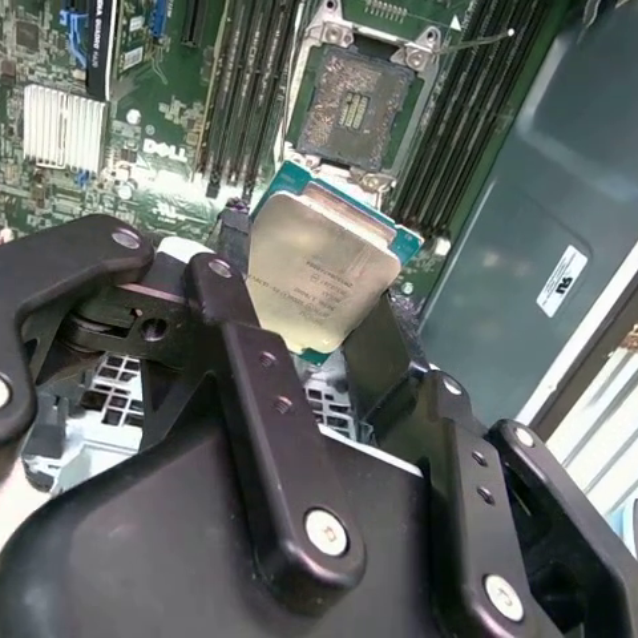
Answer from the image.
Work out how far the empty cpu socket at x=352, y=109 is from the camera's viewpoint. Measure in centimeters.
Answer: 29.7 cm.
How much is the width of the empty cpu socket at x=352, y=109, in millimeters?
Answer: 48 mm.
